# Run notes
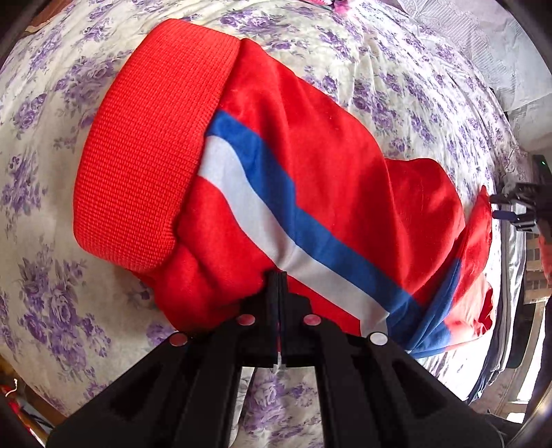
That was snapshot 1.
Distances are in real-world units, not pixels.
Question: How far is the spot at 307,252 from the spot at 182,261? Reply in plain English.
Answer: 69 millimetres or so.

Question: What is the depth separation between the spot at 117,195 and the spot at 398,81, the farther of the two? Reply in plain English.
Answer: 163 millimetres behind.

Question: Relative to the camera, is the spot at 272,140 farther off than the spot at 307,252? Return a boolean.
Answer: False

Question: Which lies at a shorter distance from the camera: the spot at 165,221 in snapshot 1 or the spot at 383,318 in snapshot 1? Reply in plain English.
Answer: The spot at 165,221 in snapshot 1, it seems.

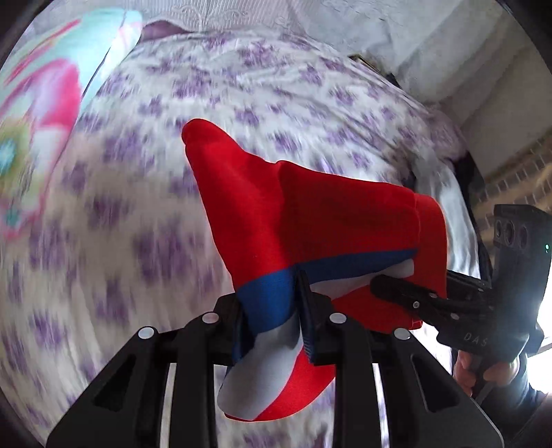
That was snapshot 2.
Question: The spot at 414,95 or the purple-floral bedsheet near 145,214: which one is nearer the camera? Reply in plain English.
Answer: The purple-floral bedsheet near 145,214 is closer to the camera.

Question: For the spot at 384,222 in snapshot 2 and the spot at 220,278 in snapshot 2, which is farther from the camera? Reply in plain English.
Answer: The spot at 220,278 in snapshot 2, I'd say.

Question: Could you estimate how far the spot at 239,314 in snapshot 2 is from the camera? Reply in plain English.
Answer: The spot at 239,314 in snapshot 2 sits about 83 millimetres away.

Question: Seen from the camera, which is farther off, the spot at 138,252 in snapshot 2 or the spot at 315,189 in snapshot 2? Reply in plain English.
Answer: The farther one is the spot at 138,252 in snapshot 2.

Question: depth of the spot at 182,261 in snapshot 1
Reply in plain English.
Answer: It's about 72 millimetres away.

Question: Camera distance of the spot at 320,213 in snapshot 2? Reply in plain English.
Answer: 136 millimetres from the camera.

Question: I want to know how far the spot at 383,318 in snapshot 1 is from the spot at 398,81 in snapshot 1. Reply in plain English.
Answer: 307 millimetres

